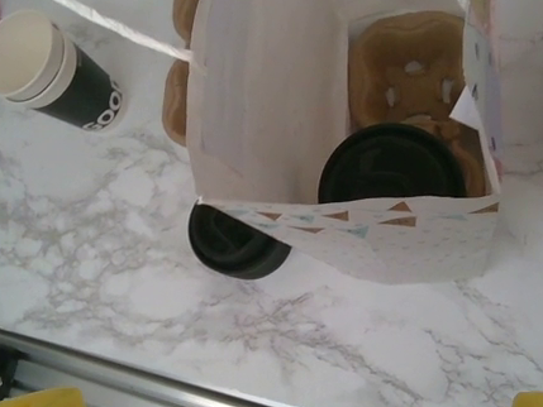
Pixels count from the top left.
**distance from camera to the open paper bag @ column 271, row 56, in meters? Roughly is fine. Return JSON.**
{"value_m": 0.29}

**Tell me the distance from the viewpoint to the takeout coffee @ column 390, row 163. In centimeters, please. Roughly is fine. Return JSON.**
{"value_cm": 29}

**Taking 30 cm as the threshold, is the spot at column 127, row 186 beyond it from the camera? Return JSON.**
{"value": true}

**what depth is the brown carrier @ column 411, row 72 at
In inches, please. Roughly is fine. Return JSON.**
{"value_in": 18}

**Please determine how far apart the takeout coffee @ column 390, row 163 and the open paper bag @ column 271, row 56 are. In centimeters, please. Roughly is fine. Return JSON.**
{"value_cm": 9}

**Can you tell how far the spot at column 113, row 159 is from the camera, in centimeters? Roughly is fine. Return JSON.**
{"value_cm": 56}

